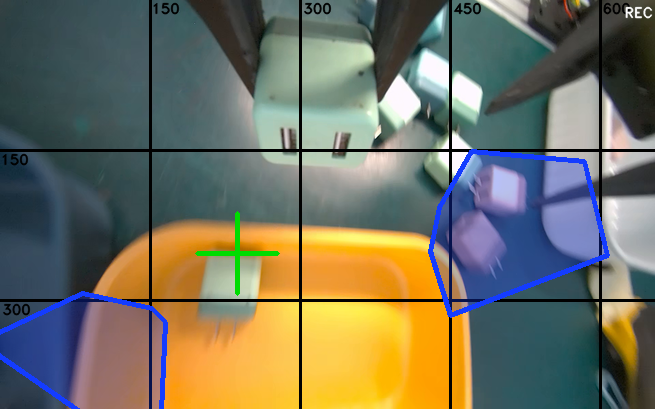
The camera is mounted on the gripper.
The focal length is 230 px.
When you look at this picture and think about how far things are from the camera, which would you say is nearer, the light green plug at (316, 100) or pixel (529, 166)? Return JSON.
{"value": "light green plug at (316, 100)"}
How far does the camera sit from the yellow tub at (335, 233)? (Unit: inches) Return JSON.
{"value_in": 6.3}
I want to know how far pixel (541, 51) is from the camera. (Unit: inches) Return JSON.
{"value_in": 13.3}
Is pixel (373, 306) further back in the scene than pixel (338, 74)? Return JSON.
{"value": true}
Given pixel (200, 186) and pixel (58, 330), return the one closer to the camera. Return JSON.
{"value": "pixel (58, 330)"}
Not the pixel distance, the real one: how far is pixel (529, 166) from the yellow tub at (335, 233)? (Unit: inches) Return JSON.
{"value_in": 12.2}
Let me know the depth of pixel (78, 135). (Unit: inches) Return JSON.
{"value_in": 7.1}
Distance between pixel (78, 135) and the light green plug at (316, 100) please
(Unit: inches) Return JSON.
{"value_in": 8.8}
